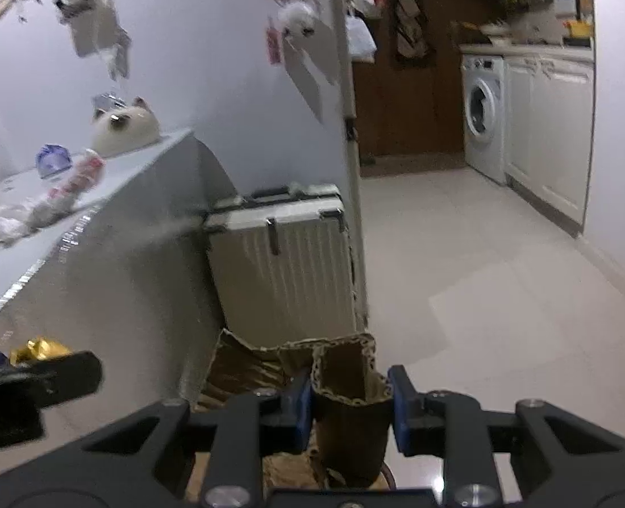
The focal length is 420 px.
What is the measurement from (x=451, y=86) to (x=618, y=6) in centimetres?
192.0

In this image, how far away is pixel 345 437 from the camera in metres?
0.11

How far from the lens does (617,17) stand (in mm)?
1067

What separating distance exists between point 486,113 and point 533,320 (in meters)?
1.65

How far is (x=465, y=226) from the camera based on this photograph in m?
2.05

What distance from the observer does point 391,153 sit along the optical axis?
3.20 m

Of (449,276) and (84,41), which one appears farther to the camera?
(449,276)

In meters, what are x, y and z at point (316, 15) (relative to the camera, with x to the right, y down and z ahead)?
(-0.003, -0.608, 0.957)

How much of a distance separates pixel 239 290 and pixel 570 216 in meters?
1.58

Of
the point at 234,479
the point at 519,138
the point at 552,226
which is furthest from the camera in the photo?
the point at 519,138

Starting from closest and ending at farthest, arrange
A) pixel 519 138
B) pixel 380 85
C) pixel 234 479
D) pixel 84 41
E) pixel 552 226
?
pixel 234 479 < pixel 84 41 < pixel 552 226 < pixel 519 138 < pixel 380 85

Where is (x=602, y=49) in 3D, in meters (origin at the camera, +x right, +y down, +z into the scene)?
(1.102, -0.826, 1.222)

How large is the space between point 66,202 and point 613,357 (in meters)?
1.45

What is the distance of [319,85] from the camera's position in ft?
3.45

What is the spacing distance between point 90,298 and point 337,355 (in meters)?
0.45

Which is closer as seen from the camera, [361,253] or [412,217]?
[361,253]

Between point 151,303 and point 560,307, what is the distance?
1350 mm

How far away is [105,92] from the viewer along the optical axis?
1031mm

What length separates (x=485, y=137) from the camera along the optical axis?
253.1 cm

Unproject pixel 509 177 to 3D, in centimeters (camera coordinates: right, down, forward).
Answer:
(122.2, -49.4, 241.4)

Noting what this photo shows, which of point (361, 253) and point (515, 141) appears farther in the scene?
point (515, 141)

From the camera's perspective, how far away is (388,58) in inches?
112.84

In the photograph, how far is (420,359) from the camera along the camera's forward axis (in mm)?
1245
